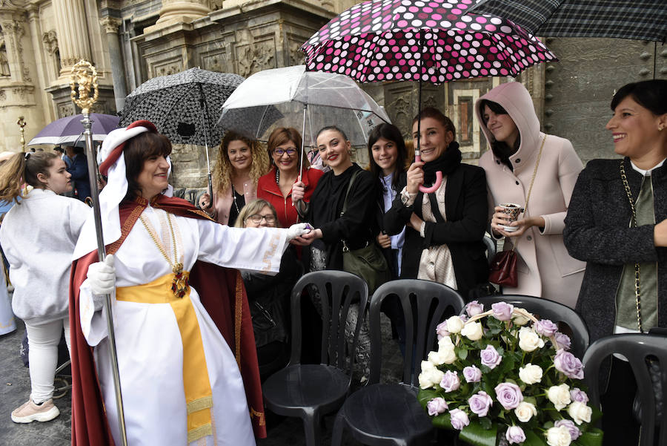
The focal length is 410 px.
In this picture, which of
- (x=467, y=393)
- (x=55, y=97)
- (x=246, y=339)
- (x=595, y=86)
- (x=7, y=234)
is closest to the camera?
(x=467, y=393)

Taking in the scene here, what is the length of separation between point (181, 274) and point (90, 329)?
19.1 inches

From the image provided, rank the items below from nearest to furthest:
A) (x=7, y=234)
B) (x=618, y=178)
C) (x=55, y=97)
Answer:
(x=618, y=178), (x=7, y=234), (x=55, y=97)

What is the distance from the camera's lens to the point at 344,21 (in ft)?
7.41

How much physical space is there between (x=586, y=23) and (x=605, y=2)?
24cm

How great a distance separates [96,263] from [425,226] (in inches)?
72.4

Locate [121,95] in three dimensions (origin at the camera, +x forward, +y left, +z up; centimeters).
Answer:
(1167, 599, 360)

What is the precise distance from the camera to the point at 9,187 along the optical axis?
121 inches

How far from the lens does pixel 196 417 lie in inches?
85.7

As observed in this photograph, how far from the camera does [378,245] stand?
3158mm

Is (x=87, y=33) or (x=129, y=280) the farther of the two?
(x=87, y=33)

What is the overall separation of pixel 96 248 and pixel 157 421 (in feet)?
2.94

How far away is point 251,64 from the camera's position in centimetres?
591

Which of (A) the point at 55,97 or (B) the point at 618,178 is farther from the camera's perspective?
(A) the point at 55,97

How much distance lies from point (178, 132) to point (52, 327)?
196 cm

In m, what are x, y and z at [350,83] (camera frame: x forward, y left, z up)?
(3.29, -0.13, 1.11)

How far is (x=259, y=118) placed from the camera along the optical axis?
150 inches

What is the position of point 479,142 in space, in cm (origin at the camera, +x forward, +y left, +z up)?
(597, -211, 117)

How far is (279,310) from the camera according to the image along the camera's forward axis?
113 inches

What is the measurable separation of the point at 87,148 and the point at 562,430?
5.98ft

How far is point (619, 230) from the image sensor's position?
1877 millimetres

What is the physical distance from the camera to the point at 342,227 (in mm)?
2863

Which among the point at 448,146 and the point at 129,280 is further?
the point at 448,146
